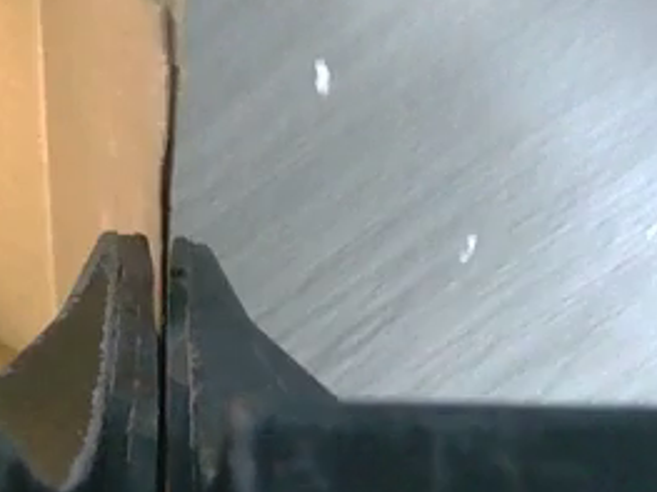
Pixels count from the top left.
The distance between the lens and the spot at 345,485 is 3.5 centimeters.
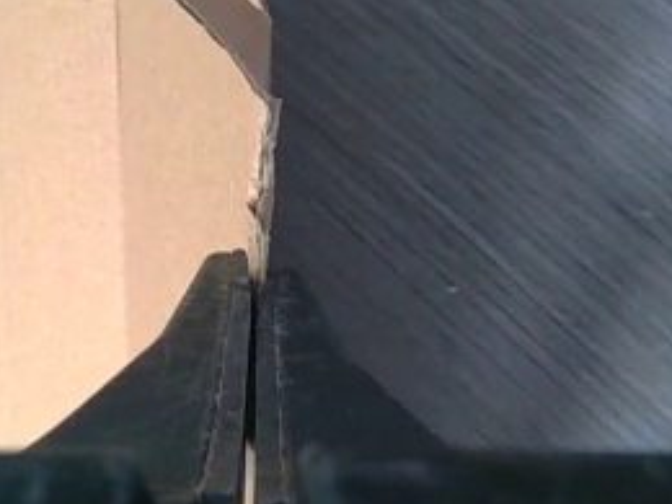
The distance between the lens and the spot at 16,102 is 27.4 centimeters.
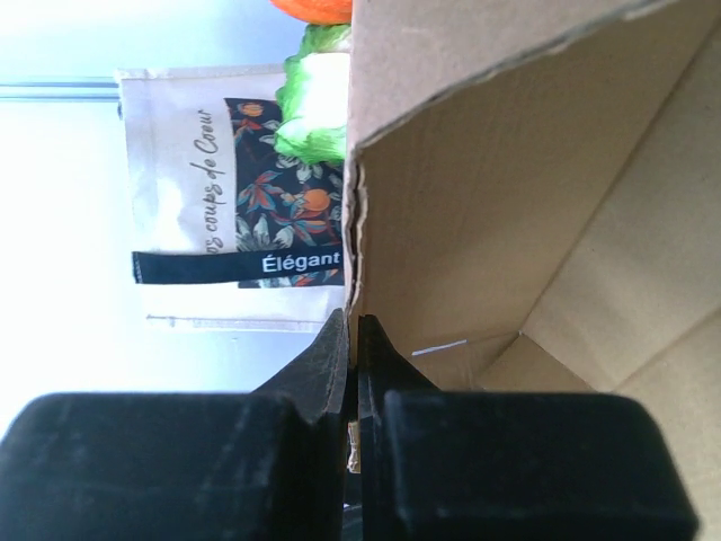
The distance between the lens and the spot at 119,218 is 70.0 centimeters.
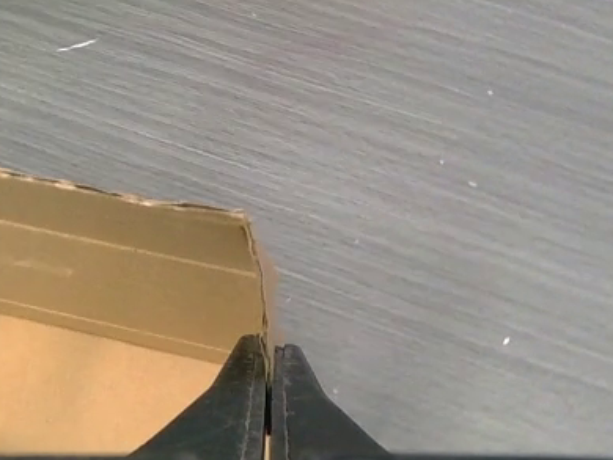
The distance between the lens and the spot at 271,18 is 39.8 centimeters.
